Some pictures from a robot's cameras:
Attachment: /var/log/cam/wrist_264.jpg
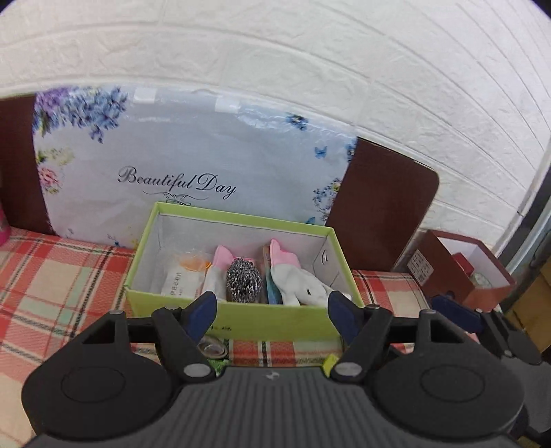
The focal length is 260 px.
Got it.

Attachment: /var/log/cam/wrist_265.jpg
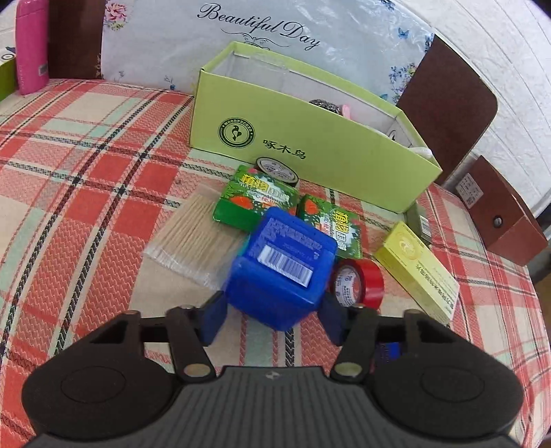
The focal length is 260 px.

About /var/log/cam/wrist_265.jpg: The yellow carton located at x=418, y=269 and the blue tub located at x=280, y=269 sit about 18 centimeters from each other.
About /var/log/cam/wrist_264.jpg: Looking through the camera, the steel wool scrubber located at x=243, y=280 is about 31 centimeters away.
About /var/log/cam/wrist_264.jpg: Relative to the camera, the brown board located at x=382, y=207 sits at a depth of 41 centimeters.
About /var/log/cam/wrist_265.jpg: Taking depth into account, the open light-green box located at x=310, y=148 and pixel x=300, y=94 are 15 centimeters apart.
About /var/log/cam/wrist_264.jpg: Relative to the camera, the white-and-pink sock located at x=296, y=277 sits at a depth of 34 centimeters.
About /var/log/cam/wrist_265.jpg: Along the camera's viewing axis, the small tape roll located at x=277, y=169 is 24 centimeters out.
